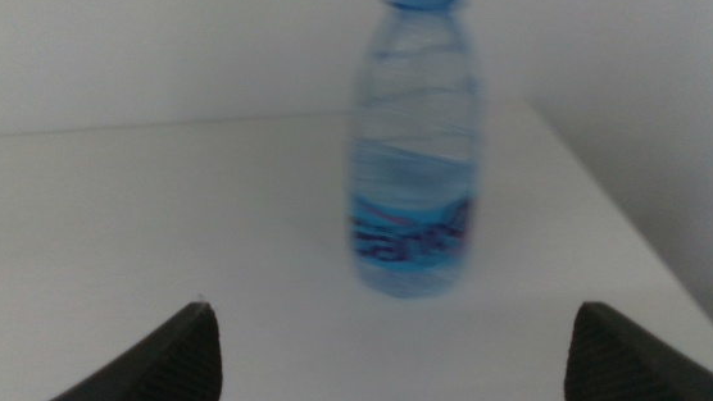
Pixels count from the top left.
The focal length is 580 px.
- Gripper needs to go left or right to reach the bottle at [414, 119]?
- Right.
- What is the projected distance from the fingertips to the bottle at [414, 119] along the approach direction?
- 15.6 centimetres.
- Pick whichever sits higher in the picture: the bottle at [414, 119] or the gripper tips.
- The bottle at [414, 119].
